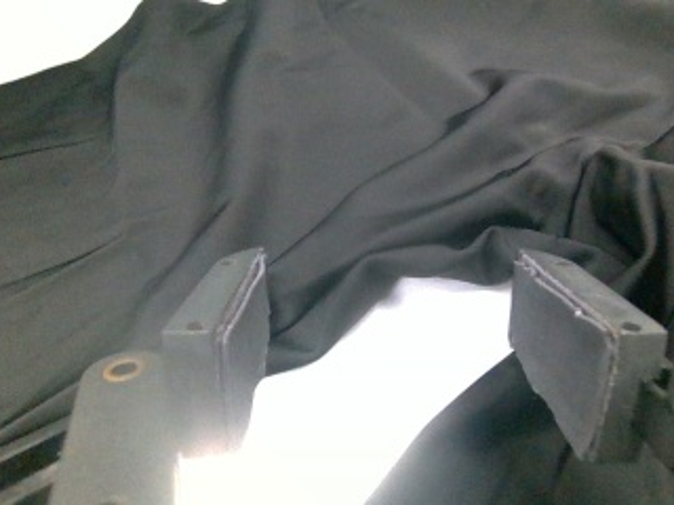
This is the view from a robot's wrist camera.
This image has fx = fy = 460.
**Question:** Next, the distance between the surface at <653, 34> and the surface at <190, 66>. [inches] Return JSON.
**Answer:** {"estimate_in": 8}

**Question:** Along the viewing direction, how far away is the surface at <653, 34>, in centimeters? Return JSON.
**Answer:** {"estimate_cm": 18}

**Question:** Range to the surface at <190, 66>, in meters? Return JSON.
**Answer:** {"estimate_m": 0.22}

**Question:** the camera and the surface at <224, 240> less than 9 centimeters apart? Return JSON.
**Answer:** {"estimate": false}

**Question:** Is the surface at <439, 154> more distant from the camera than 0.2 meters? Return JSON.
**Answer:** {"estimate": false}

